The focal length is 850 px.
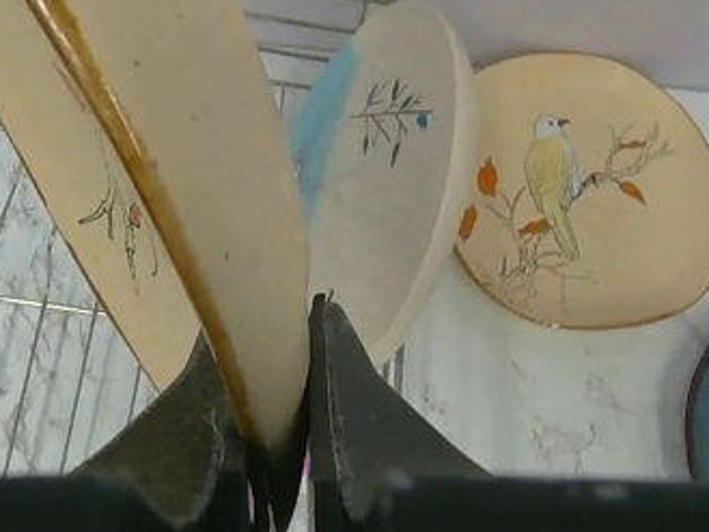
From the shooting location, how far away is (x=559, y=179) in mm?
577

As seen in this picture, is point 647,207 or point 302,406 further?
point 647,207

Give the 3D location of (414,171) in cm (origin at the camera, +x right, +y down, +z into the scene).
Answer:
(2.7, -4.3, 37.9)

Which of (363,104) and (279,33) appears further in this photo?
(279,33)

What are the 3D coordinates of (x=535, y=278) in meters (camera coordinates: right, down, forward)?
(0.114, 0.007, 0.547)

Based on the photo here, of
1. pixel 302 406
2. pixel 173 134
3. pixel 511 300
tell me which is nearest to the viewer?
pixel 173 134

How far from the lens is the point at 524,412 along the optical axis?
1.737 ft

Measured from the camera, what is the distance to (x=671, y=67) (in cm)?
60.4

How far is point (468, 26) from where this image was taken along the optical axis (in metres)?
0.562

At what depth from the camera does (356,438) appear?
87mm

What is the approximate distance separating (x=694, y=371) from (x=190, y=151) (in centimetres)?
53.2

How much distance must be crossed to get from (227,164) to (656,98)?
565 mm

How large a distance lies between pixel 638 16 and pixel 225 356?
52.7 centimetres

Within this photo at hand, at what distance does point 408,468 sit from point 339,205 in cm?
35.9

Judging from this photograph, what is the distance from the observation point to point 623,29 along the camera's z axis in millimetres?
563

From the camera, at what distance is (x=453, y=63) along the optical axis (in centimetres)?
37.6

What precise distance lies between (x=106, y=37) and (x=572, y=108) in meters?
0.555

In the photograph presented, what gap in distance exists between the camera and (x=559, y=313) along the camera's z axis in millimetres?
538

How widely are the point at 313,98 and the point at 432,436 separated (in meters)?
0.433

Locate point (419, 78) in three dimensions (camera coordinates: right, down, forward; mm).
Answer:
(30, -90, 399)

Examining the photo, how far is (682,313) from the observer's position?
568 millimetres

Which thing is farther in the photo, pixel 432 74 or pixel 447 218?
pixel 432 74

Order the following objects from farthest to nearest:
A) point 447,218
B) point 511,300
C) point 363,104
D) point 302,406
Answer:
point 511,300 → point 363,104 → point 447,218 → point 302,406
